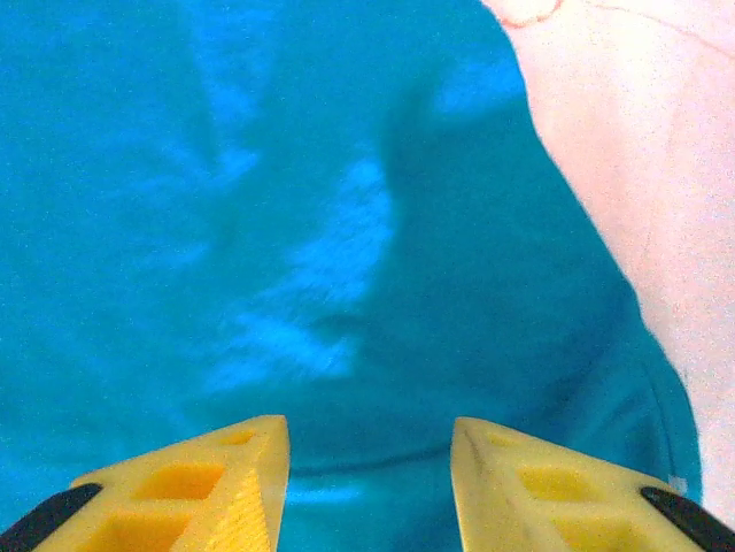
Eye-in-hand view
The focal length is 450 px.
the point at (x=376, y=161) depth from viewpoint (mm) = 101
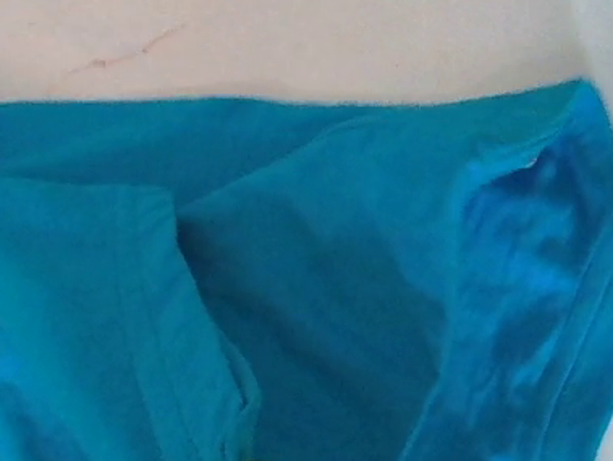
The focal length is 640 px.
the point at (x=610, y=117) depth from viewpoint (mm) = 231
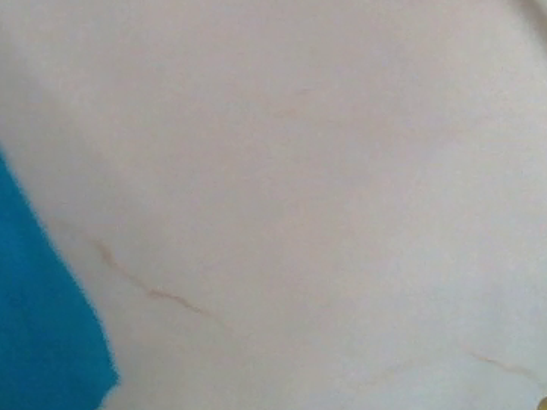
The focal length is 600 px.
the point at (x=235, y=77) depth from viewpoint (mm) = 237
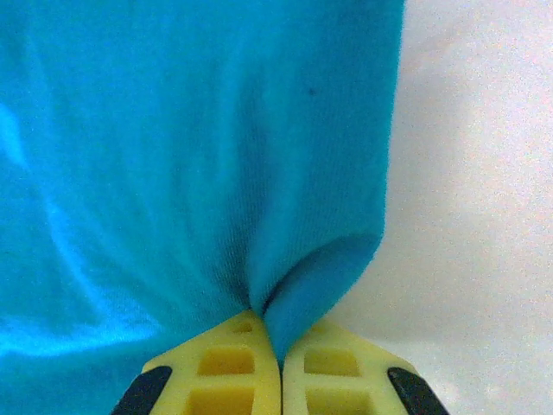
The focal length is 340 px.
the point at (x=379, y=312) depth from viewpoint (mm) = 94
